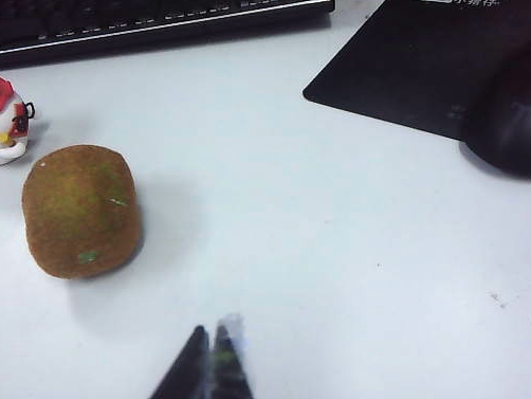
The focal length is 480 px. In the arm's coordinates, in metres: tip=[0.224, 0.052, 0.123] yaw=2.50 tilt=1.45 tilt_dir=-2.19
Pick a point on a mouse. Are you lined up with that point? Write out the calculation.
Mouse: pixel (529, 108)
Where the gripper would land if it went straight down: below the image
Error right in the image: about 0.135 m
Error up in the image: about 0.156 m
Image right, in the arm's axes = (cos(yaw), sin(yaw)) = (cos(2.50), sin(2.50)) = (-0.801, 0.598)
Image up, in the arm's axes = (-sin(yaw), cos(yaw)) = (-0.598, -0.801)
Move = error right * image right + error up * image up = 0.135 * (-0.801, 0.598) + 0.156 * (-0.598, -0.801) = (-0.201, -0.044) m
New position = tip + move = (0.224, 0.052) + (-0.201, -0.044) = (0.023, 0.008) m
Distance to move = sqrt((-0.201)^2 + (-0.044)^2) = 0.206 m
Lined up (within 0.02 m)? 0.206 >= 0.02, so no
